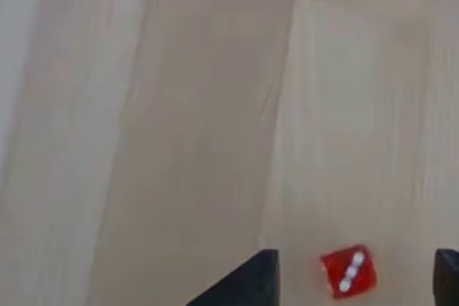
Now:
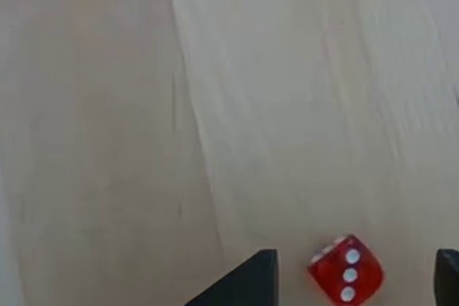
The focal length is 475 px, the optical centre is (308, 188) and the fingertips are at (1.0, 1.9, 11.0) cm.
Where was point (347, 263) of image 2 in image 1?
[351, 264]
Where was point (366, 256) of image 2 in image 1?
[366, 262]
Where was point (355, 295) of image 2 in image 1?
[350, 288]
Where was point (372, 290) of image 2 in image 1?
[365, 287]
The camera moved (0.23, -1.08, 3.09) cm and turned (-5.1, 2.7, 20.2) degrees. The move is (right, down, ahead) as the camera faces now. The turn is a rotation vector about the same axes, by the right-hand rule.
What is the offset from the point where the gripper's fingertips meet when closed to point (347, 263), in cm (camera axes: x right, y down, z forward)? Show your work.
Same point in image 1: (351, 264)
Lens distortion: small
Corrected for the turn = (351, 264) rotated by (5.1, -2.7, -20.2) degrees = (345, 206)
Shift in y = 206 - 263 = -57 px
Pixels from centre = 206 - 188 = 18 px
Depth = (focal length * move down - pixels from centre * move ahead) / shift = (475 * (-1.08) - 18 * 3.09) / (-57) = (-513 - 55.62) / (-57) = -568.62 / (-57) = 10.0 cm
Right of the camera = (x - centre x) * depth / focal length = (347 - 308) * 10.0 / 475 = 0.8 cm
Down from the camera = (y - centre y) * depth / focal length = (263 - 188) * 10.0 / 475 = 1.6 cm
Offset = (right, down, depth) - fingertips = (0.8, 1.6, 10.0) - (1.0, 1.9, 11.0) = (-0.2, -0.3, -1.0) cm
Would closing now pinch that exact spot? yes
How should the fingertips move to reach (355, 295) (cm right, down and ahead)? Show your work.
Same point in image 1: (350, 288)
Lens distortion: small
Corrected for the turn = (350, 288) rotated by (5.1, -2.7, -20.2) degrees = (352, 229)
Shift in y = 229 - 295 = -66 px
Pixels from centre = 229 - 188 = 41 px
Depth = (focal length * move down - pixels from centre * move ahead) / shift = (475 * (-1.08) - 41 * 3.09) / (-66) = (-513 - 126.69) / (-66) = -639.69 / (-66) = 9.7 cm
Right of the camera = (x - centre x) * depth / focal length = (355 - 308) * 9.7 / 475 = 1.0 cm
Down from the camera = (y - centre y) * depth / focal length = (295 - 188) * 9.7 / 475 = 2.2 cm
Offset = (right, down, depth) - fingertips = (1.0, 2.2, 9.7) - (1.0, 1.9, 11.0) = (0.0, 0.3, -1.3) cm
Would closing now pinch that exact spot? yes
